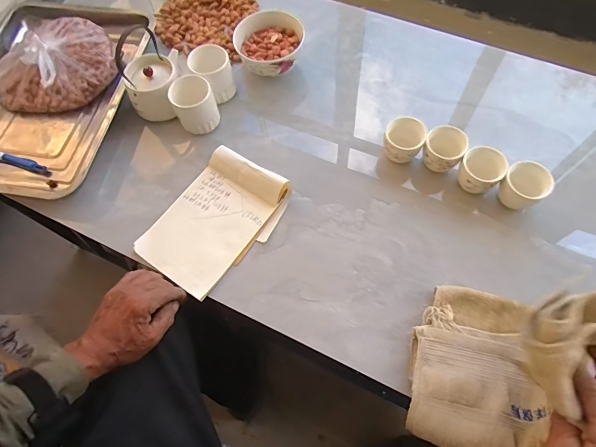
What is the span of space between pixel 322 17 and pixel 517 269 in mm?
547

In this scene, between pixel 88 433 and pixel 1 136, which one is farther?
pixel 1 136

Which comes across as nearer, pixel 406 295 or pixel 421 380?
pixel 421 380

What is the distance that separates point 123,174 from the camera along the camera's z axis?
0.617 metres

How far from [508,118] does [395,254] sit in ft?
1.043

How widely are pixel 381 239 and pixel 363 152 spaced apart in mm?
149

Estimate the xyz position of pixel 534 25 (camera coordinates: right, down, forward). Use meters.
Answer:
(0.856, -0.714, 1.344)

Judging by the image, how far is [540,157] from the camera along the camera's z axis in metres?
0.562

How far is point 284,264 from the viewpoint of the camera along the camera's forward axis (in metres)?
0.510

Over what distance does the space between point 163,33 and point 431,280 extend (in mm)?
647

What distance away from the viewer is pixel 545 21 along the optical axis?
1.326 m

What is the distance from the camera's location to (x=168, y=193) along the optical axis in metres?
0.558

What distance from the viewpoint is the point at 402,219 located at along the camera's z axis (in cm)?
53.1

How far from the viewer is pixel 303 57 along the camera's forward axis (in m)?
0.659

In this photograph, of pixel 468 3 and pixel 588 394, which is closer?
pixel 588 394

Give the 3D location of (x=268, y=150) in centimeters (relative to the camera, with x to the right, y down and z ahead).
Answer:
(-4.6, -11.3, 58.1)

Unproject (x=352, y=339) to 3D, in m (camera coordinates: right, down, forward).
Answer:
(0.069, 0.147, 0.465)

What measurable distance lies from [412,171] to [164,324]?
409 mm

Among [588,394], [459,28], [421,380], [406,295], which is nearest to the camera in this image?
[588,394]

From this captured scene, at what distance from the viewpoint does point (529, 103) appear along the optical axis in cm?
61.5

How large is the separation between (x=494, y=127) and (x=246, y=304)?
1.583ft

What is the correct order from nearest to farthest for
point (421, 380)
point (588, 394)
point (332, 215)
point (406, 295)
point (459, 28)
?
1. point (588, 394)
2. point (421, 380)
3. point (406, 295)
4. point (332, 215)
5. point (459, 28)

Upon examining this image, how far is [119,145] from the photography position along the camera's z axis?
0.615 metres
